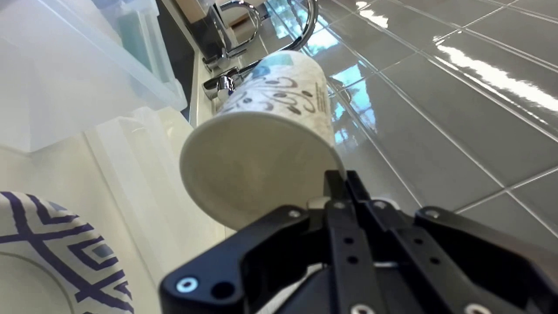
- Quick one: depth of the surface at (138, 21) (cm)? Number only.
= 29
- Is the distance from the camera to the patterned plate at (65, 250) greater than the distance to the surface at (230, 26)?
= Nope
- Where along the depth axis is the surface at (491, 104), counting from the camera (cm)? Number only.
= 51
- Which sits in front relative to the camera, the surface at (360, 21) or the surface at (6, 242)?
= surface at (6, 242)
